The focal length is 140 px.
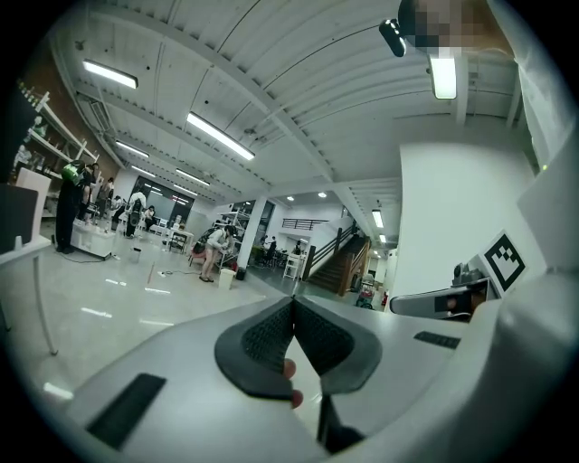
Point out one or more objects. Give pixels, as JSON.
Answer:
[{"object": "glossy floor", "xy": [100, 297]}, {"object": "staircase", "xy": [333, 260]}, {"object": "white wall", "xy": [449, 208]}]

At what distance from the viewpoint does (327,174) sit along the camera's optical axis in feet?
7.924

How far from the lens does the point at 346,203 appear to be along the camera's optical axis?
334.1 centimetres

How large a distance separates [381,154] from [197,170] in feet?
17.141

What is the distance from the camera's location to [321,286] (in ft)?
14.095

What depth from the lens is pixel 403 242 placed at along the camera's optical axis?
2.873ft

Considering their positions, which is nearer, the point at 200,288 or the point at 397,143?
the point at 397,143

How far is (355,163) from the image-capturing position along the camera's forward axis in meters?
2.145

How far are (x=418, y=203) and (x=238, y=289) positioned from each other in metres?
3.403

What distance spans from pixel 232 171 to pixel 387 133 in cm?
385.4

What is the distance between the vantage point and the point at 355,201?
340.8cm

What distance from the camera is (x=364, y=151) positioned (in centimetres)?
183.6

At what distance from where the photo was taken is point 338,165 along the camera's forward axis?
2335 millimetres

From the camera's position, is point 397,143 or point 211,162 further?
point 211,162

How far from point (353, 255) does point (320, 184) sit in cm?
236.5

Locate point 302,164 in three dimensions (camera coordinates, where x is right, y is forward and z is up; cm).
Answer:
(21.7, 264.7, 134.8)

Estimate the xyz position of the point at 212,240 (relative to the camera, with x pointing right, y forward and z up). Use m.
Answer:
(-1.813, 2.845, -0.260)

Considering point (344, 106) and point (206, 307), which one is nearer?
point (344, 106)
